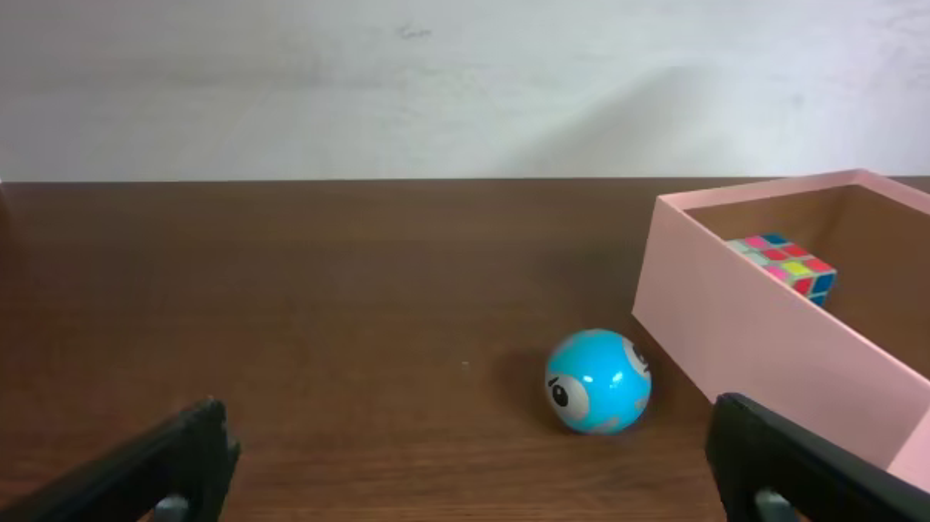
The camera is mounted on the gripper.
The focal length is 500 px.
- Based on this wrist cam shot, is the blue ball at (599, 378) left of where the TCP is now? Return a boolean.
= False
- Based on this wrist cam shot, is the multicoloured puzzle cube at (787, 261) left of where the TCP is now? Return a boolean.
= False
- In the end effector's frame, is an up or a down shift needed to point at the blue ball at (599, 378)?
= Down
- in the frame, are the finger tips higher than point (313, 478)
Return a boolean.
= True
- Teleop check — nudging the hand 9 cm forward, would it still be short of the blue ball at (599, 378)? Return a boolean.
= True
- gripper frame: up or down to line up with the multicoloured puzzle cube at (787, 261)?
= Down
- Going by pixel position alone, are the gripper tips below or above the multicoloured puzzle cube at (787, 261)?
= Below
